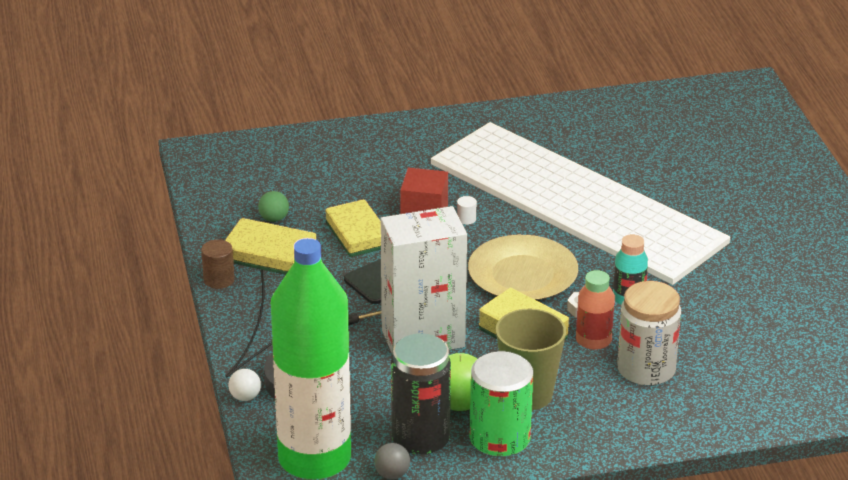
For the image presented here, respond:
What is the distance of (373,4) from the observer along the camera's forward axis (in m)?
5.18

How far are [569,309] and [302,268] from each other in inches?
20.77

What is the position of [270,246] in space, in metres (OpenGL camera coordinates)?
(-0.207, -0.009, -2.911)

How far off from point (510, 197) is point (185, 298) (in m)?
1.35

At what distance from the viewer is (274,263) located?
2897mm

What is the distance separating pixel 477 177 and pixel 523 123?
0.593 ft

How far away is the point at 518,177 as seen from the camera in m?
3.06

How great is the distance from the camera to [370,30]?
16.674ft

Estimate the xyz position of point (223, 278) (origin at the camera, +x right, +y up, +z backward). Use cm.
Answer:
(-26.7, -5.1, -286.8)

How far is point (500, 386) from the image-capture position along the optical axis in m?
2.54

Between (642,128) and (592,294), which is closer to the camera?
(592,294)

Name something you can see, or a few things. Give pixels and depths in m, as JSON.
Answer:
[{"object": "bottle", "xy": [629, 265], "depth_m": 2.810}, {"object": "cube", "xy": [424, 190], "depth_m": 2.966}]

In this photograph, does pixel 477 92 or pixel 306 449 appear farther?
pixel 477 92

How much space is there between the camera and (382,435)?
263.5 centimetres

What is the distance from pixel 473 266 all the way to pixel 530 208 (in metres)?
0.16

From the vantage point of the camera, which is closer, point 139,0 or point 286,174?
point 286,174

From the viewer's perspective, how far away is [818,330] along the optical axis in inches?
110.49

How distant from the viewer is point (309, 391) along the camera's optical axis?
249.1cm
